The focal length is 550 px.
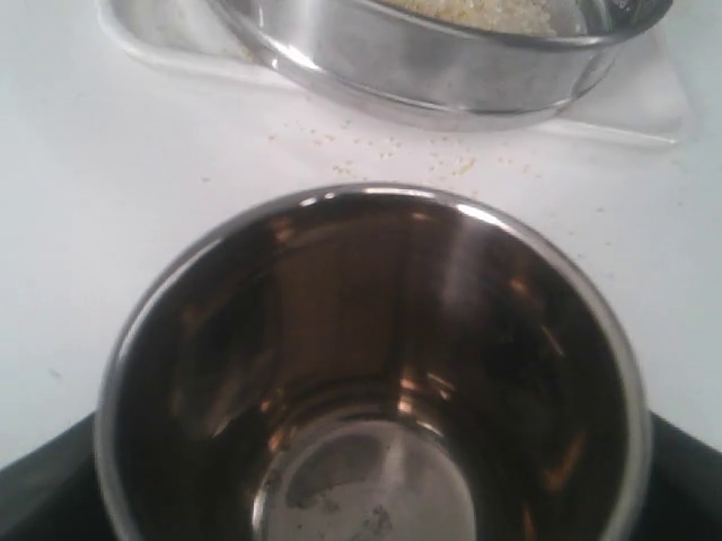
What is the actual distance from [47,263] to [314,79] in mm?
108

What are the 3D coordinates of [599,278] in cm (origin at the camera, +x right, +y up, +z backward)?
(9.2, -1.3, -21.5)

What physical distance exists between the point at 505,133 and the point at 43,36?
0.19 metres

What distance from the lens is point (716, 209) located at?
9.83 inches

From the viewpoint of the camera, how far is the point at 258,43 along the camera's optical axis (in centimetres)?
20.9

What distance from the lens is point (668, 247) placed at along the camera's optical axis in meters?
0.23

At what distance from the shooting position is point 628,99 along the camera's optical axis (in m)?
0.27

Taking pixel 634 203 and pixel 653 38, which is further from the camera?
pixel 653 38

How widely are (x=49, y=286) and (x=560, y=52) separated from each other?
177mm

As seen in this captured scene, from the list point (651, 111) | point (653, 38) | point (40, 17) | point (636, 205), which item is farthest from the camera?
point (653, 38)

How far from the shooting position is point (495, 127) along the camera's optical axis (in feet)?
0.73

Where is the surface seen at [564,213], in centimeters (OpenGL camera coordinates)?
(8.4, 1.3, -22.9)

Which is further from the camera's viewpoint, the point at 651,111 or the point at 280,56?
the point at 651,111

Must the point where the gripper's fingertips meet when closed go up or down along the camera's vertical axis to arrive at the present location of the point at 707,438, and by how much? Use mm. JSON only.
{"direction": "down", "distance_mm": 34}

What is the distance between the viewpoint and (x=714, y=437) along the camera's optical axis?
0.19m

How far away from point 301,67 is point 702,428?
18.8cm

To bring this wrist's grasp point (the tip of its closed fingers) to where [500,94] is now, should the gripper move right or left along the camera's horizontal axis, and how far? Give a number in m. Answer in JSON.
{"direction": "right", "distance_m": 0.049}

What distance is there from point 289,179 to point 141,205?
0.171ft

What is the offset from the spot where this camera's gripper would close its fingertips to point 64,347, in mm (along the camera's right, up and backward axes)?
(-85, 3, -38)

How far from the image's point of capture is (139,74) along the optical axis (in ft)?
0.71

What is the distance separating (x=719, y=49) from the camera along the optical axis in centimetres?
31.9

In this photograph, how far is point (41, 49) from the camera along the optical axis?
211 mm

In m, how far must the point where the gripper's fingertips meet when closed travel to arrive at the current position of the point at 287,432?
0.02

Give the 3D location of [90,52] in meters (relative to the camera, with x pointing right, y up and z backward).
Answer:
(-0.104, 0.074, -0.216)

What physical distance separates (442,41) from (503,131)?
0.08 m

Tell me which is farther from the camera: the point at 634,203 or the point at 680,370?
the point at 634,203

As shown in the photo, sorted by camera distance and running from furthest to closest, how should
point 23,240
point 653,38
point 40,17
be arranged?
point 653,38 → point 40,17 → point 23,240
